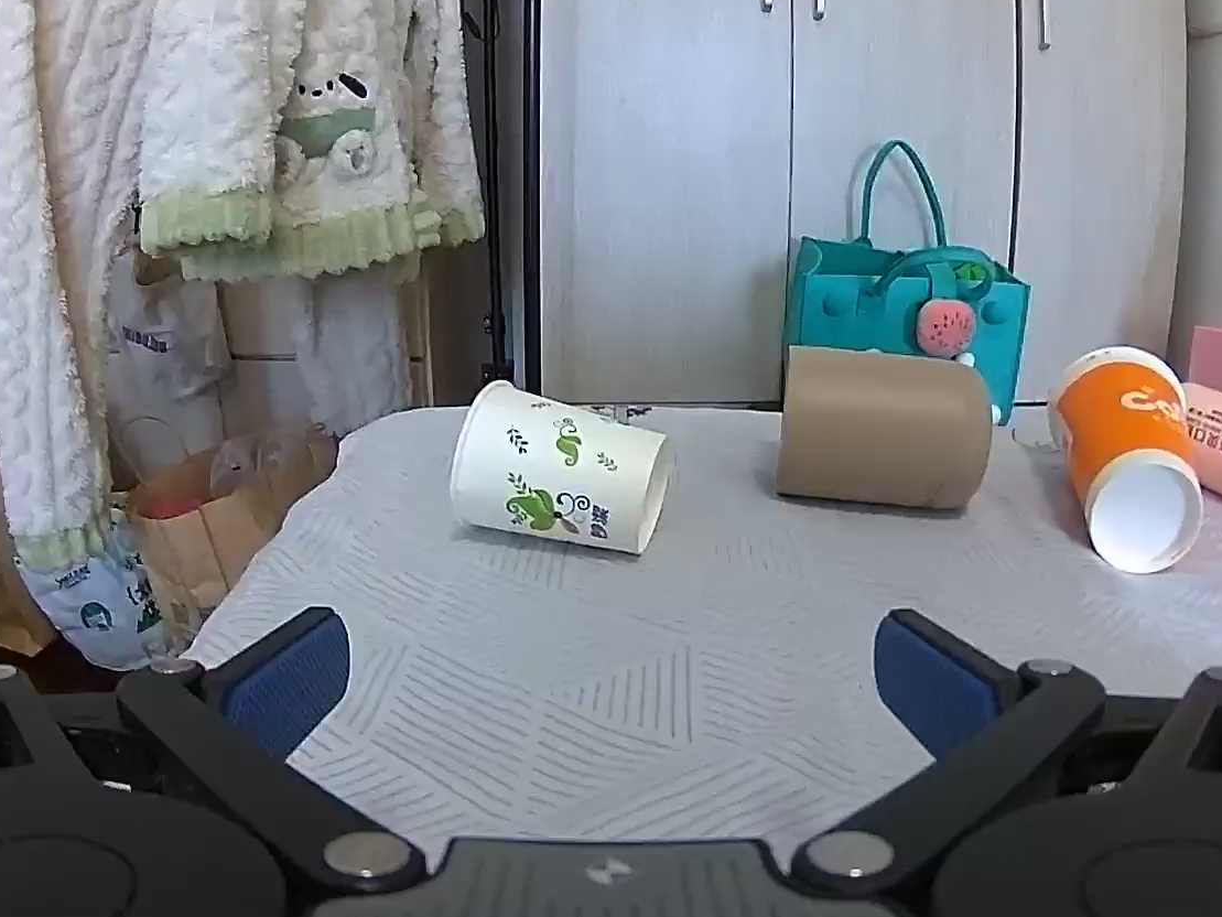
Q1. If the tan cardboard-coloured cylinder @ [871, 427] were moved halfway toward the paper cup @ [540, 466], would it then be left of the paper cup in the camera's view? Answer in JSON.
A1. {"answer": "no"}

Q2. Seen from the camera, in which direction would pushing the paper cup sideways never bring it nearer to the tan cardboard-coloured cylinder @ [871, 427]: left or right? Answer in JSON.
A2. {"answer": "left"}

